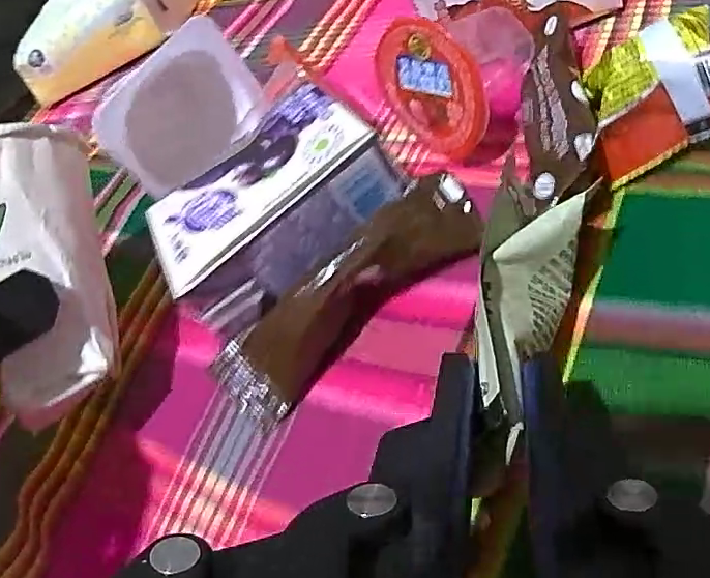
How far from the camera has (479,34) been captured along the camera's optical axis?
20.5 cm

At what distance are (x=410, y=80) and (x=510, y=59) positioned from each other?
0.141 feet

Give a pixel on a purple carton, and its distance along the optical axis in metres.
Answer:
(279, 194), 0.171 metres

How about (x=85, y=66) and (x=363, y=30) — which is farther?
(x=85, y=66)

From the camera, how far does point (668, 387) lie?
0.130 metres

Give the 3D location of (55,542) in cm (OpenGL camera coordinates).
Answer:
(-10.7, -8.8, -19.2)

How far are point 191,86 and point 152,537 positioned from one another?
160 mm

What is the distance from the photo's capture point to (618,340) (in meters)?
0.142

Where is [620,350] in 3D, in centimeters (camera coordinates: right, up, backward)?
(6.2, -1.6, -14.0)

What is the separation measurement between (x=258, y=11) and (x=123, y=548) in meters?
0.292

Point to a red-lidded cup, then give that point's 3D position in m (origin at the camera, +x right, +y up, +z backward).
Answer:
[434,79], at (0.023, 0.063, -0.184)

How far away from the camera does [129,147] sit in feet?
0.739

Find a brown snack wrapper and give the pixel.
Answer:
[555,124]

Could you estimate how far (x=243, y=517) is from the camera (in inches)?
6.50

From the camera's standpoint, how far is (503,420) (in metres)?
0.117

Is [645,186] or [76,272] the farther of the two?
[76,272]

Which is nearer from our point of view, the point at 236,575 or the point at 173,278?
the point at 236,575

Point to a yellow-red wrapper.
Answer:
(672, 98)

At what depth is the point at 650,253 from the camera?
150 millimetres

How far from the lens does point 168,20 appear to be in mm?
371
